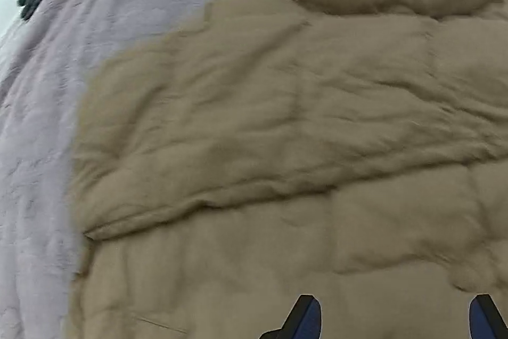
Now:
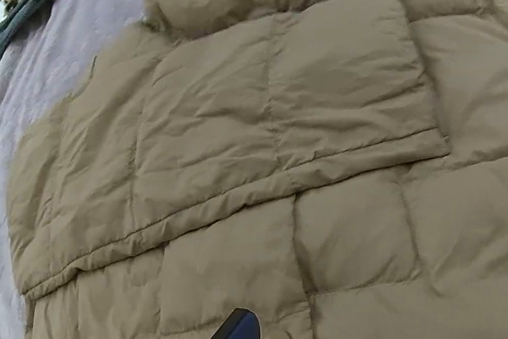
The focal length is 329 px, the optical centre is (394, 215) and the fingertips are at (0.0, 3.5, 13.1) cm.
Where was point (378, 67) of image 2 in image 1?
out of view
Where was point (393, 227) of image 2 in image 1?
out of view
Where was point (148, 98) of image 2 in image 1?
[306, 54]
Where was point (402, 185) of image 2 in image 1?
out of view
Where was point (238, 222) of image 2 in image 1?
[424, 176]
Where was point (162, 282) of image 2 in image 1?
[336, 223]
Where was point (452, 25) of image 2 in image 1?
out of view
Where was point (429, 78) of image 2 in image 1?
out of view
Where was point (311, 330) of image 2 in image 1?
[492, 267]
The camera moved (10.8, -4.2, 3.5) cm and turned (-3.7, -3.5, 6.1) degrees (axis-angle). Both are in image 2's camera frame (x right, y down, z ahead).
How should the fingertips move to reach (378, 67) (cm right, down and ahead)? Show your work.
Match in image 1: out of view, so can't triangulate
Depth by eye ≈ 18.5 cm
Right of the camera ≈ -0.9 cm
Down from the camera ≈ -8.9 cm
Offset = (right, down, depth) - fingertips = (-0.9, -8.9, 18.5) - (0.0, 3.5, 13.1) = (-0.9, -12.4, 5.4) cm
Would closing now pinch that exact spot? no
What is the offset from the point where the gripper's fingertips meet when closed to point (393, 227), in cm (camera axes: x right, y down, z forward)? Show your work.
Match in image 1: out of view, so can't triangulate
Depth by eye ≈ 16.1 cm
Right of the camera = (x - centre x) × depth / focal length = (393 - 394) × 16.1 / 329 = 0.0 cm
Down from the camera = (y - centre y) × depth / focal length = (227 - 215) × 16.1 / 329 = 0.6 cm
Offset = (right, down, depth) - fingertips = (0.0, 0.6, 16.1) - (0.0, 3.5, 13.1) = (0.0, -2.9, 3.0) cm
Would closing now pinch that exact spot? no
